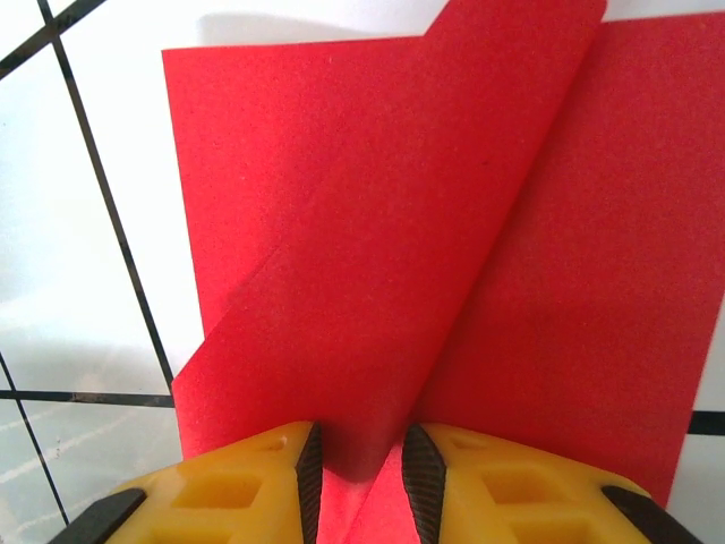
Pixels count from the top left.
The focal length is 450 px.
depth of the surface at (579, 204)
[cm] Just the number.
6.5
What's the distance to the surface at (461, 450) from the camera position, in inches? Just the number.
2.9
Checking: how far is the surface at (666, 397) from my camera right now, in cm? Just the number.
6.7
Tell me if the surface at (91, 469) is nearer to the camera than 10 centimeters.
no
